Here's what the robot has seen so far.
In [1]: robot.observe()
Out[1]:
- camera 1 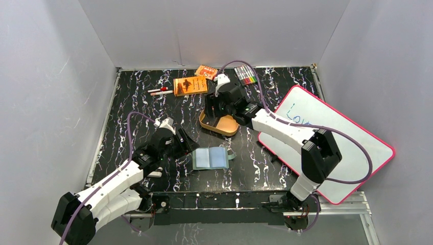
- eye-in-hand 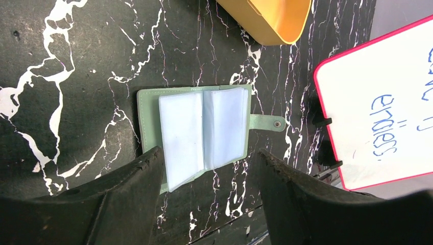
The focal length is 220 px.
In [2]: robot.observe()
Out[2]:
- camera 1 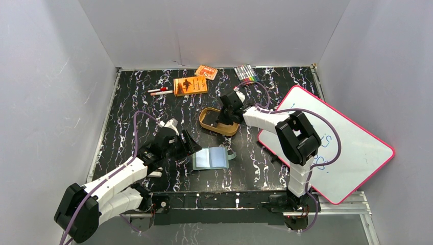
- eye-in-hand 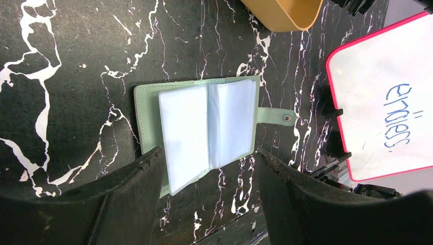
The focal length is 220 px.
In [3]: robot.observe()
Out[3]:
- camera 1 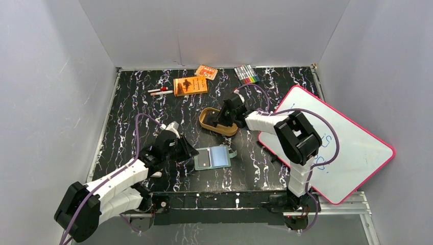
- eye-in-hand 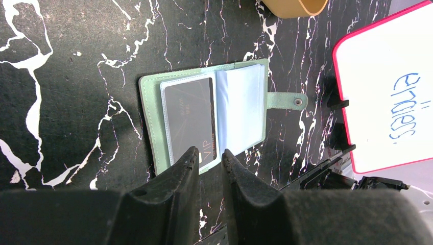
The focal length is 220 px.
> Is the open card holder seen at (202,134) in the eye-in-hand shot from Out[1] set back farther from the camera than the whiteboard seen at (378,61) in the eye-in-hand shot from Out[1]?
no
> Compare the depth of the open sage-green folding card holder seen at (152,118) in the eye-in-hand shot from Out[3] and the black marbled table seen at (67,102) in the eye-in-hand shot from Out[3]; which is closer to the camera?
Between the open sage-green folding card holder seen at (152,118) in the eye-in-hand shot from Out[3] and the black marbled table seen at (67,102) in the eye-in-hand shot from Out[3], the one closer to the camera is the black marbled table.
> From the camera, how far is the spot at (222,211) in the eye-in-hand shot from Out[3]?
The spot at (222,211) in the eye-in-hand shot from Out[3] is at a depth of 27.5 centimetres.
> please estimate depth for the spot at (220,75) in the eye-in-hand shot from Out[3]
The spot at (220,75) in the eye-in-hand shot from Out[3] has a depth from the camera of 20.8 centimetres.
